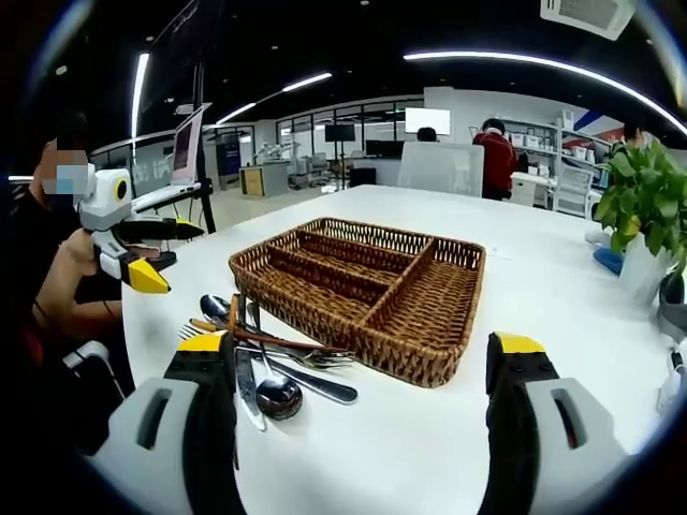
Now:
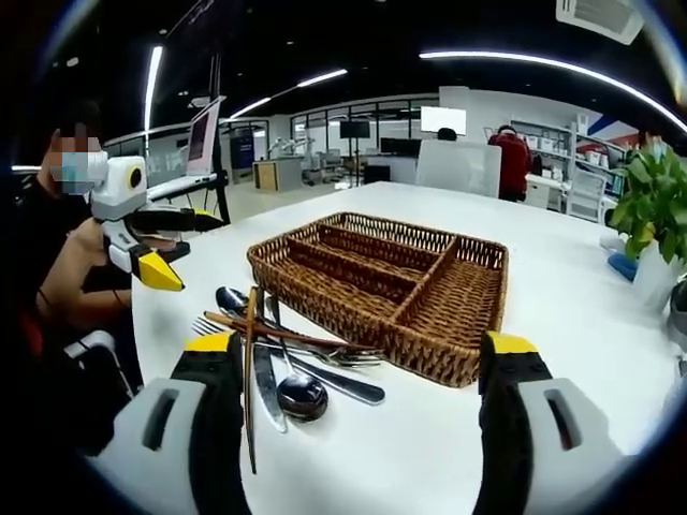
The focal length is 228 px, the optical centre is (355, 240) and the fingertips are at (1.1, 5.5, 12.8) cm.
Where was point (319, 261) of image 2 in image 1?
[297, 267]
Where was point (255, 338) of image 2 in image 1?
[236, 343]
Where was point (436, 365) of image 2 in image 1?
[406, 366]
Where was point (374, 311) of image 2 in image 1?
[348, 315]
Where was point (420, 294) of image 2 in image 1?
[393, 297]
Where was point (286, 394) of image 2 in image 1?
[263, 394]
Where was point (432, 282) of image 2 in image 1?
[407, 285]
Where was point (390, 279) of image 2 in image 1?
[364, 283]
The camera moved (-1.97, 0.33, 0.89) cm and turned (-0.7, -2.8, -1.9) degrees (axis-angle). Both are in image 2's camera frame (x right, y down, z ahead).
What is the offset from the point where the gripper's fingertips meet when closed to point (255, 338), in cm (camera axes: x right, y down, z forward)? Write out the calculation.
In image 1: (236, 343)
Lens distortion: too large to triangulate
Estimated depth ≈ 22.1 cm
Right of the camera ≈ -11.3 cm
Down from the camera ≈ 11.1 cm
Offset = (right, down, depth) - fingertips = (-11.3, 11.1, 22.1) - (1.1, 5.5, 12.8) = (-12.4, 5.6, 9.3) cm
Between the fingers? no
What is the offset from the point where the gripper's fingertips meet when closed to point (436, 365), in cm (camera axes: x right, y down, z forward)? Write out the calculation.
In image 1: (406, 366)
Lens distortion: too large to triangulate
Estimated depth ≈ 16.8 cm
Right of the camera ≈ 7.1 cm
Down from the camera ≈ 10.9 cm
Offset = (right, down, depth) - fingertips = (7.1, 10.9, 16.8) - (1.1, 5.5, 12.8) = (6.0, 5.4, 4.0) cm
Between the fingers? no
